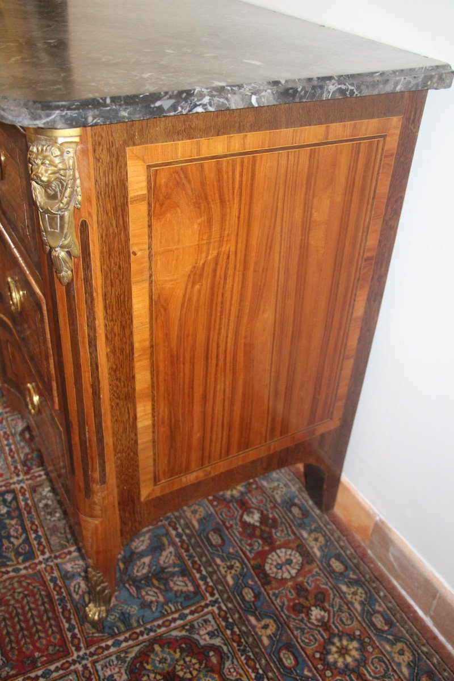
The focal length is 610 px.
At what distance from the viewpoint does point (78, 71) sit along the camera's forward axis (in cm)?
83

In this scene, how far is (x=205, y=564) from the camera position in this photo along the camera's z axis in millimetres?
1408

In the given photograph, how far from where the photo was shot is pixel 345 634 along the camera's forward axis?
1.28 m

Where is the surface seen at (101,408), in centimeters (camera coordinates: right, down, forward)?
(-21, 11, 101)

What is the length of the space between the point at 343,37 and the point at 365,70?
297mm

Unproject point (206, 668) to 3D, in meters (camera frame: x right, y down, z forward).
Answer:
(-0.04, 0.65, 1.21)

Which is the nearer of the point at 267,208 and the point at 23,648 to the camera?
the point at 267,208

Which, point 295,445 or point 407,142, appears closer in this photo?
point 407,142

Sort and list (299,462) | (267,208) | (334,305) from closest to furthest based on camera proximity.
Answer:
(267,208)
(334,305)
(299,462)

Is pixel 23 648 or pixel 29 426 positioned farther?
pixel 29 426

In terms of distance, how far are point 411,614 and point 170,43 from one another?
4.08 feet

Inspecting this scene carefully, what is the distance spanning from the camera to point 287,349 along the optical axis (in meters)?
1.17

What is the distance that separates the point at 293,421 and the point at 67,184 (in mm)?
727

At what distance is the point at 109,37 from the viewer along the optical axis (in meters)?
1.06

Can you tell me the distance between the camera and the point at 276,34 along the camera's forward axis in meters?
1.15

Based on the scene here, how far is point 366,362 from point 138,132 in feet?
2.42

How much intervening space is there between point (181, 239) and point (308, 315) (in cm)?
34

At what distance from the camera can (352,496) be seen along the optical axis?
59.3 inches

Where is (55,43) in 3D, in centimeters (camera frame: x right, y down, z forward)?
(-28, -49, 100)

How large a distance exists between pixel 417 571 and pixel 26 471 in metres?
1.01

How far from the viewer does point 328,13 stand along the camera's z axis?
1.26 m

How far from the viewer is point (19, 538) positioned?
1447mm

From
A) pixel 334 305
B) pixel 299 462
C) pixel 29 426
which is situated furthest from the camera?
pixel 29 426
